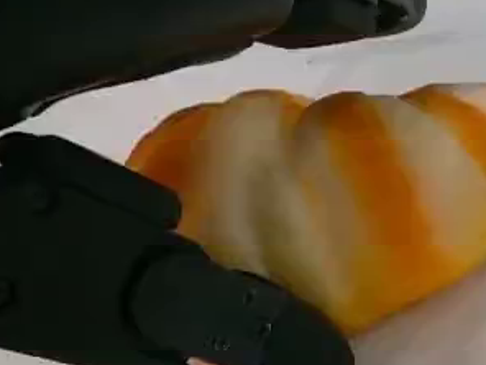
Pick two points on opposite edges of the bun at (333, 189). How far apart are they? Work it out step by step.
True size ≈ 5.0 cm
Edge pixels: (331, 95), (338, 327)
Size in pixels = √((338 - 331)² + (327 - 95)²) = 232 px
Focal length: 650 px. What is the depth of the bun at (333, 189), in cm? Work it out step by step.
Distance from the camera = focal length · true size / size in pixels = 650 · 5.0 / 232 = 14.0 cm
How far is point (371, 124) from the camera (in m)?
0.139
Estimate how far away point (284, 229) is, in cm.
13.2
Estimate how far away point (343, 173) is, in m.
0.135
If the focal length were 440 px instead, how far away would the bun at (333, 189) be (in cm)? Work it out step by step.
Distance from the camera = focal length · true size / size in pixels = 440 · 5.0 / 232 = 9.5 cm
